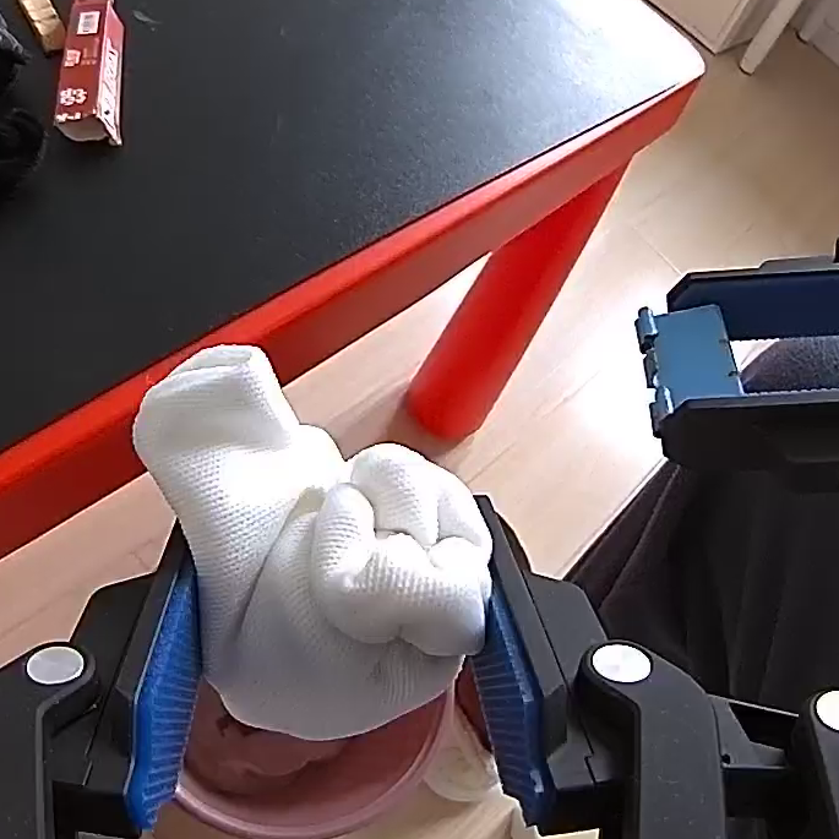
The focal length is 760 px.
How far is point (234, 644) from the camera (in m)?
0.10
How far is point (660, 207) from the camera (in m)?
1.06
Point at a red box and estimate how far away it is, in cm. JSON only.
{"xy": [93, 48], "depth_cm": 27.3}
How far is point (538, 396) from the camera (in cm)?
82.1
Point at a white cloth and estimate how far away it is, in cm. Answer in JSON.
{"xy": [344, 578], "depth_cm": 8.9}
